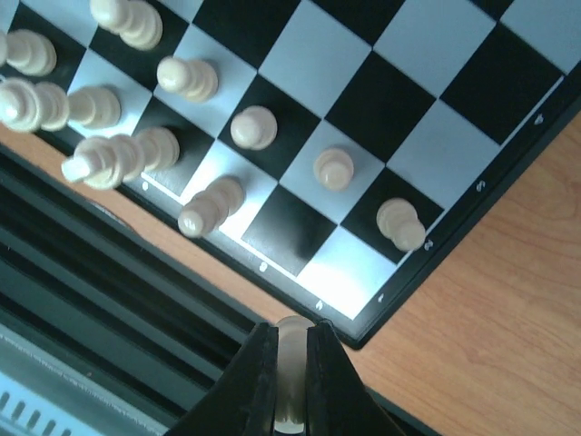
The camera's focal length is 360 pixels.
Q: How far is the spot at pixel (297, 154) from me, looking through this camera?
A: 14.7 cm
Q: Camera distance of the spot at pixel (89, 109)?
A: 13.4 cm
Q: From this vantage point, how far off is the spot at pixel (525, 397)?
A: 18.6 cm
Q: Distance of the spot at pixel (223, 353) relative to the spot at pixel (398, 135)?
A: 15.1 cm
Q: Find the distance between the spot at pixel (398, 135) and the camera.
A: 14.1 cm
Q: Less than 7 cm from the camera: is that where the spot at pixel (135, 199) is? (Y/N)
A: N
Q: What's the camera's distance to the spot at pixel (223, 353)?
A: 20.3 cm
